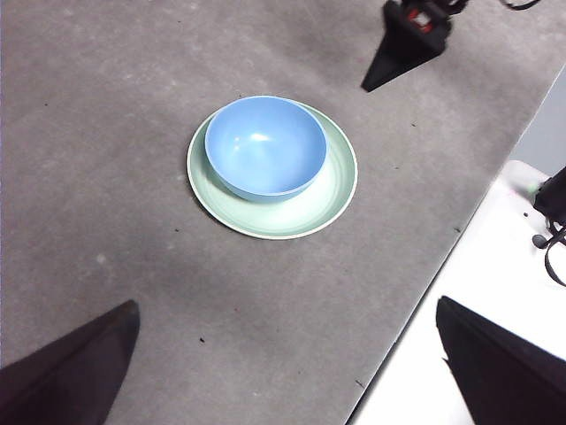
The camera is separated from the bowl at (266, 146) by 50.2 centimetres.
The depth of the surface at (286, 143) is 50.0 centimetres.
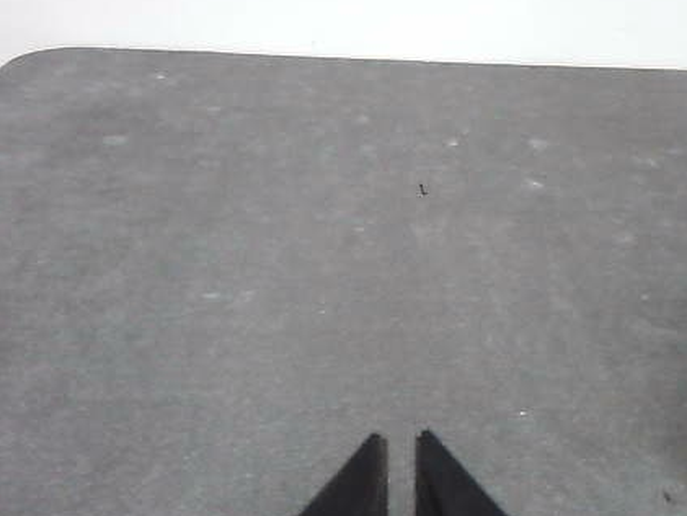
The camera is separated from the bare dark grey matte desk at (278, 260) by 40.5 centimetres.
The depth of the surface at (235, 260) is 40.5 centimetres.
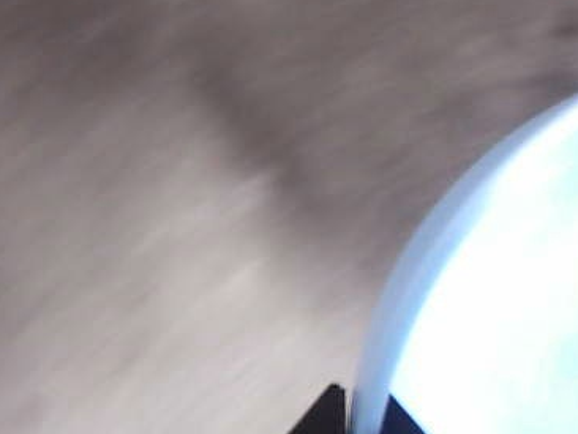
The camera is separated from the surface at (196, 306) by 21.4 centimetres.
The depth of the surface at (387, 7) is 22.2 centimetres.
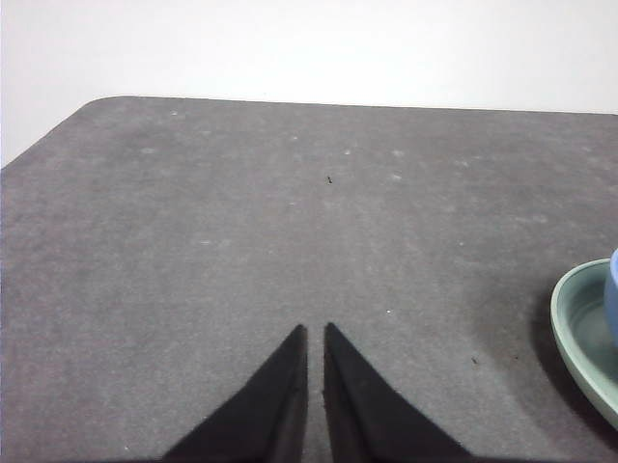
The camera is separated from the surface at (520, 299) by 32.9 centimetres.
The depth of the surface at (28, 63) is 66.1 centimetres.
